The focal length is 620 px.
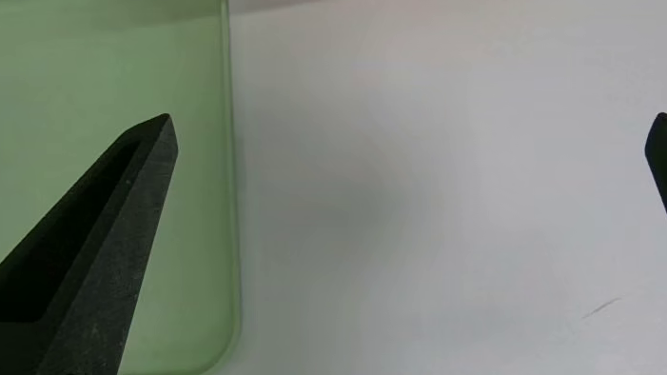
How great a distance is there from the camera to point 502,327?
13.23 inches

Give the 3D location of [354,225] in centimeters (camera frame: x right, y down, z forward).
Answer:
(1.2, 2.2, 36.2)

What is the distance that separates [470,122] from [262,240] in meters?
0.142

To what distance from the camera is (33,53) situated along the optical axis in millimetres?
422

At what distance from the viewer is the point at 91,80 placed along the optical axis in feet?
1.345

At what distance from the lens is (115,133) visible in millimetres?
399

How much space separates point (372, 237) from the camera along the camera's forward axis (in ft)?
1.177

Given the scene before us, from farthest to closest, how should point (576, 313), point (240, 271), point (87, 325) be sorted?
point (240, 271) → point (576, 313) → point (87, 325)

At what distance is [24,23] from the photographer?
428 millimetres

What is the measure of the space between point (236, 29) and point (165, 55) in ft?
0.164

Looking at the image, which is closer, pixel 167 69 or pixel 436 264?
pixel 436 264

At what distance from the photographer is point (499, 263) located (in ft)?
1.124

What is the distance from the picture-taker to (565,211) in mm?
341

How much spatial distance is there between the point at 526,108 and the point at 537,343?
13.3 centimetres

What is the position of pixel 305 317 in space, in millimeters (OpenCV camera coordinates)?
(-15, 74, 357)

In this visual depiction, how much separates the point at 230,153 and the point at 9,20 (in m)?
0.196

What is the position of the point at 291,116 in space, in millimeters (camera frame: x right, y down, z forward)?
(-26, -44, 382)

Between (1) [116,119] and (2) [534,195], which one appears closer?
(2) [534,195]

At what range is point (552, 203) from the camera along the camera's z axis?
343 millimetres

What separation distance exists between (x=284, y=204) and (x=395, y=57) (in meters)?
0.113

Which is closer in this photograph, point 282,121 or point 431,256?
point 431,256

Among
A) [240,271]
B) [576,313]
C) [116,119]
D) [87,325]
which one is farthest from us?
[116,119]

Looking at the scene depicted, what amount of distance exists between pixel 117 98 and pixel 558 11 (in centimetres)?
28.3
